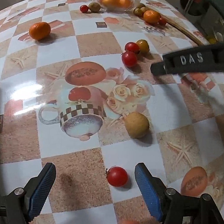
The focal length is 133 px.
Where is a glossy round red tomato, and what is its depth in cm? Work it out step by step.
Location: (117, 176)
Edges: (106, 180), (127, 173)
Size in pixels = √((127 - 106)² + (180 - 173)²) = 22 px
Physical size ≈ 2.0 cm
Distance = focal length × physical size / size in pixels = 133 × 2.0 / 22 = 12.1 cm
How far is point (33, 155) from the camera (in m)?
0.13
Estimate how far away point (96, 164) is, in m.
0.13
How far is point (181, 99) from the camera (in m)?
0.16
